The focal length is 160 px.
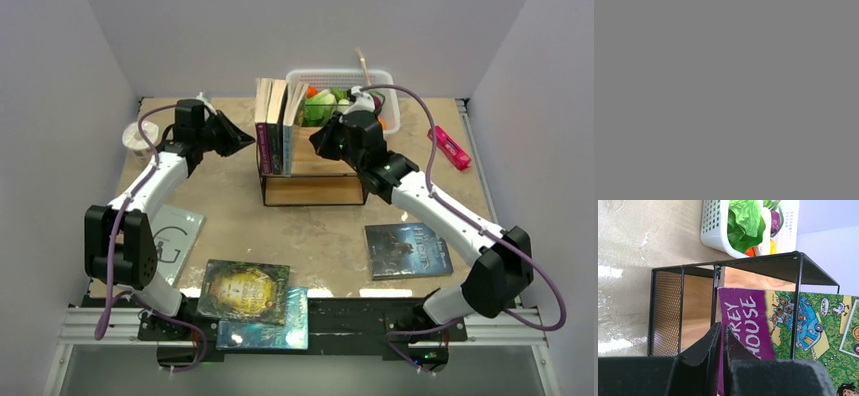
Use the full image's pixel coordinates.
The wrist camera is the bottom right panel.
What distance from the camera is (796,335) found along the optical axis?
0.126 meters

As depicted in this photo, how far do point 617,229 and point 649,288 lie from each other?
3.86 inches

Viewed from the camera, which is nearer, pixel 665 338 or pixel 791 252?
pixel 791 252

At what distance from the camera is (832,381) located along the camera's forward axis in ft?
0.374

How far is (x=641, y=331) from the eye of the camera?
273 millimetres

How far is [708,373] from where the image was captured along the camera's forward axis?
5.7 centimetres

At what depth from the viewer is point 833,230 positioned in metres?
0.713

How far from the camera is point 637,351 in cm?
27.1

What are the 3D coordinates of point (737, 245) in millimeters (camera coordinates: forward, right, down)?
(341, 13, -114)

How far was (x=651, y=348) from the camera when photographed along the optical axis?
0.916ft

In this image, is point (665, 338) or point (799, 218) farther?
point (799, 218)

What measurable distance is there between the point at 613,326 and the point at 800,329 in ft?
0.857

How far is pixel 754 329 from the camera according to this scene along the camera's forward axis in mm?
156

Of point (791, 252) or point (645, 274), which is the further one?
point (645, 274)

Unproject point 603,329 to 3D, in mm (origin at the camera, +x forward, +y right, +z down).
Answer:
(231, -187, 45)

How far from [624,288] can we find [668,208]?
161 millimetres

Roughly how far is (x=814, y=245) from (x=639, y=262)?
2.533 feet

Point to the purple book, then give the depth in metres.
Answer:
[741, 318], 0.166 metres
